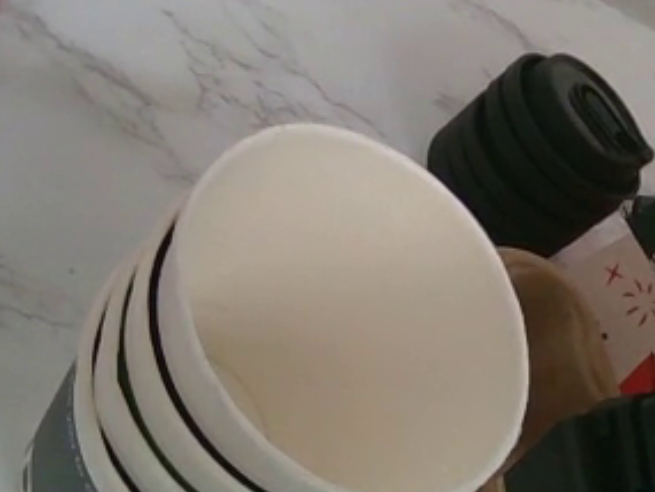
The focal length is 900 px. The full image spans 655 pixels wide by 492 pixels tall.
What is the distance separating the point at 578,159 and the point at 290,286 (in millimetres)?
210

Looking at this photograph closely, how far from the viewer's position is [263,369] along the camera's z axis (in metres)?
0.276

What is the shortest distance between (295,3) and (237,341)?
0.248 m

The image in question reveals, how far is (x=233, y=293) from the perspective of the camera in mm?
251

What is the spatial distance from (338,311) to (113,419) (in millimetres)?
71

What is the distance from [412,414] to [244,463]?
0.215 ft

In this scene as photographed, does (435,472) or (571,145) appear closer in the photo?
(435,472)

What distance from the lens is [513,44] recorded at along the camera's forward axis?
555 mm

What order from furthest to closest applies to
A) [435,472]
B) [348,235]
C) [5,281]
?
[5,281], [348,235], [435,472]

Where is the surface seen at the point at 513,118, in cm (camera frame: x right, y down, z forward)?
(8.7, -6.0, 41.3)

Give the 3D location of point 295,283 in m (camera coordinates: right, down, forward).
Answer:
(-0.008, 0.010, 0.244)

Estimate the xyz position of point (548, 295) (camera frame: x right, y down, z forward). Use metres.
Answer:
(0.094, 0.021, 0.375)

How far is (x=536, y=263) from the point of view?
373 millimetres

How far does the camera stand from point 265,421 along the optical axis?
0.284 m

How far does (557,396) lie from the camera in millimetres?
368

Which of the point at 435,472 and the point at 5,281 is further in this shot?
the point at 5,281

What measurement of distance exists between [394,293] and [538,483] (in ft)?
0.233

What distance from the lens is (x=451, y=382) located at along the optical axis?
216 millimetres

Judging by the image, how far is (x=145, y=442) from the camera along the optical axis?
0.189 meters

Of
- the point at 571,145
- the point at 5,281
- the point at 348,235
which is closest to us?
the point at 348,235

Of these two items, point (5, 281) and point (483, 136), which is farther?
point (483, 136)

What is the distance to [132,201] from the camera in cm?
36.4

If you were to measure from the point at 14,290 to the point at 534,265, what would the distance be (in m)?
0.201
